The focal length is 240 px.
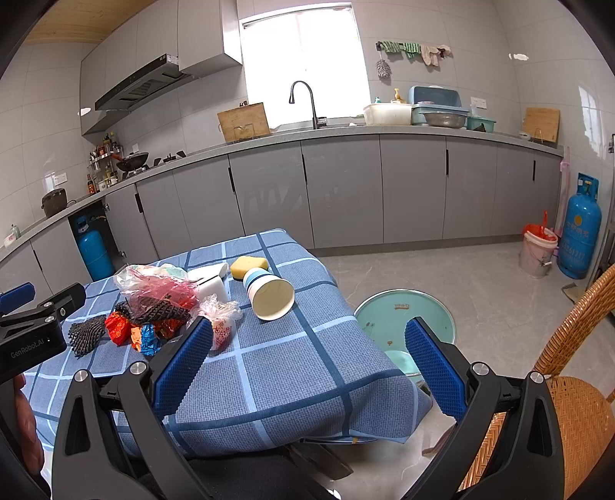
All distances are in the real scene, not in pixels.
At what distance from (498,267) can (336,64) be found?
1.801m

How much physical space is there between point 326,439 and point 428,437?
47.5 centimetres

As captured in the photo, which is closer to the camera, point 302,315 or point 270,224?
point 302,315

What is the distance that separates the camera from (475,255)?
124.7 centimetres

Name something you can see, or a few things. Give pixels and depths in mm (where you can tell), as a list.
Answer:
- cup [269, 294]: 348 mm
- mint-green bin [404, 319]
- wicker chair [577, 385]
- white bucket [538, 250]

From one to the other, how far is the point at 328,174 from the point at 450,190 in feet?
2.398

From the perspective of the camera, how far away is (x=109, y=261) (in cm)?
154.2

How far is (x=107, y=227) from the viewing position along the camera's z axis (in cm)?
152.6

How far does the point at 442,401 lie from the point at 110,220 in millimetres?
2265

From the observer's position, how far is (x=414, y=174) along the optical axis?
1177mm

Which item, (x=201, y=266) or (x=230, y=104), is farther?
(x=230, y=104)

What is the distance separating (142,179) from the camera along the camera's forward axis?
1309 millimetres

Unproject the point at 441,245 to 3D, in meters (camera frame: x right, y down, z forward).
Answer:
(0.865, -0.049, 1.364)

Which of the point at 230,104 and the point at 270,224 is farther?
the point at 230,104

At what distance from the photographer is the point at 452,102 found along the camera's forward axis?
1.190 metres

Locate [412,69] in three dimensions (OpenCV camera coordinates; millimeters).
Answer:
(799, -1409, 1280)

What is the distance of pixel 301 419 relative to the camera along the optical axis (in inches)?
8.44

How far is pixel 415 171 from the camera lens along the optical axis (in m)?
1.168
